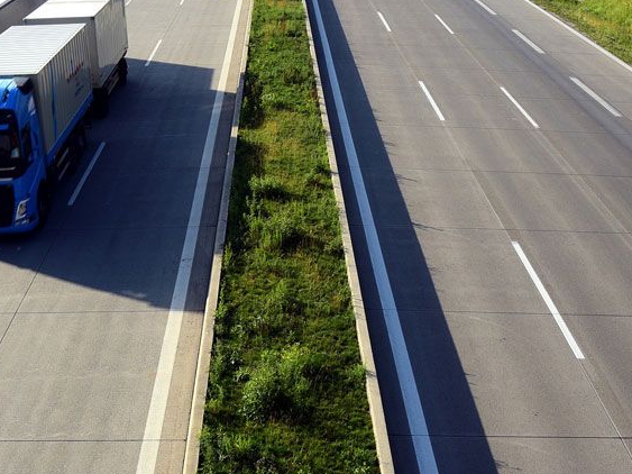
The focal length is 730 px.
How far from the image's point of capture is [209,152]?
20838mm

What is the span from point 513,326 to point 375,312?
8.20 feet

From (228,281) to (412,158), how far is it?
8096mm

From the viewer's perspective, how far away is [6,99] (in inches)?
606

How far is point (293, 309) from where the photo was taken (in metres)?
13.4

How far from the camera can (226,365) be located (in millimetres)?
11968

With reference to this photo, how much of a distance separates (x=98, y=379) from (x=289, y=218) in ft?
18.9

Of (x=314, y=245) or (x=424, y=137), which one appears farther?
(x=424, y=137)

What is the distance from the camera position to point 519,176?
1955cm

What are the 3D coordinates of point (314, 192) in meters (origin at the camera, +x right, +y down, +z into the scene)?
(-0.04, -1.07, 17.69)

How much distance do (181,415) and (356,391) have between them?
9.02 ft

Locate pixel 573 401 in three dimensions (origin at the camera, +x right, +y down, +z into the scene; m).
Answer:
(4.02, 2.58, 11.69)

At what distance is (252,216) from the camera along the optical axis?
16420mm

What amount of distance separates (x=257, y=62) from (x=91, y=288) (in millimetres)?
15160

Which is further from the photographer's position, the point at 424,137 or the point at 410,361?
the point at 424,137

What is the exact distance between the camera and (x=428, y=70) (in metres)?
28.1

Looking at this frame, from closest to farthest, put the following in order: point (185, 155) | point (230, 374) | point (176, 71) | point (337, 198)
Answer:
point (230, 374)
point (337, 198)
point (185, 155)
point (176, 71)

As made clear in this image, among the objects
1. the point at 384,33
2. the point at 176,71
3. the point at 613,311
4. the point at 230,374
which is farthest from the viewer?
the point at 384,33

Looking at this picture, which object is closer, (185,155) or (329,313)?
(329,313)

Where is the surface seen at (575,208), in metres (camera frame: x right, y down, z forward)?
(6.23, -0.69, 17.98)

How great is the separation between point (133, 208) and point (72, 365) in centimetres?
615

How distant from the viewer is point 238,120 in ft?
73.7

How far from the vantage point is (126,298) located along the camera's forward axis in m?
14.3
